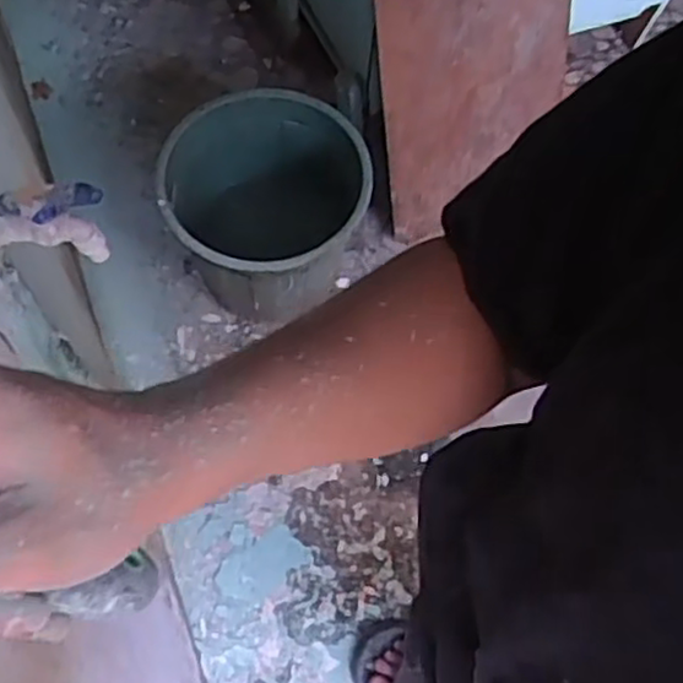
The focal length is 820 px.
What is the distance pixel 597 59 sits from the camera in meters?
1.929

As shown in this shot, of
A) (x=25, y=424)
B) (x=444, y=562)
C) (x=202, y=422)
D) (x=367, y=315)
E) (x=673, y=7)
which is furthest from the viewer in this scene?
(x=673, y=7)

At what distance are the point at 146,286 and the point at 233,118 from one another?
0.404 metres

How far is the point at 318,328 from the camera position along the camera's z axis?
1.197 feet

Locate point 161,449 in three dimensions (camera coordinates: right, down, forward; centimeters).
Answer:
(-6.0, 3.5, 27.9)

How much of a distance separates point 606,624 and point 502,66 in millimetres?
1299

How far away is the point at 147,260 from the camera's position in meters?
1.658

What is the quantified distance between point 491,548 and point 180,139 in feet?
3.623

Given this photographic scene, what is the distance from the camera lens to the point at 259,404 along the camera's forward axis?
0.313 m

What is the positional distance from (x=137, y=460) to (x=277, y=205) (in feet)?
4.589

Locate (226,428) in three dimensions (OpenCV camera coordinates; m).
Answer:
(-0.041, 0.030, 0.300)

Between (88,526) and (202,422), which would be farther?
(202,422)

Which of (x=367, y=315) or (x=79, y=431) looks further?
(x=367, y=315)

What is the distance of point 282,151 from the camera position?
1.517m

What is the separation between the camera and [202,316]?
158.3cm

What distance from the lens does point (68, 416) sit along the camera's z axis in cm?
25.3

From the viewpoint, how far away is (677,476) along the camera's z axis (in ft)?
0.871

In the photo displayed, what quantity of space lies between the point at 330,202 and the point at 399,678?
34.45 inches

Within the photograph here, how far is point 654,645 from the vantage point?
29.2 centimetres

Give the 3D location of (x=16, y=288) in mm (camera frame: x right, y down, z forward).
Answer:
(-274, -46, 697)

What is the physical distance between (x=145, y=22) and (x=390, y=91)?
2.780 feet

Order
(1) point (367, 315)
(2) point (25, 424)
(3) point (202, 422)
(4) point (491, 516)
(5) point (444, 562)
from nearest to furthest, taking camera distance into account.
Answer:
(2) point (25, 424), (3) point (202, 422), (1) point (367, 315), (4) point (491, 516), (5) point (444, 562)

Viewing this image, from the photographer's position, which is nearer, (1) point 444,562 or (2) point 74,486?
(2) point 74,486
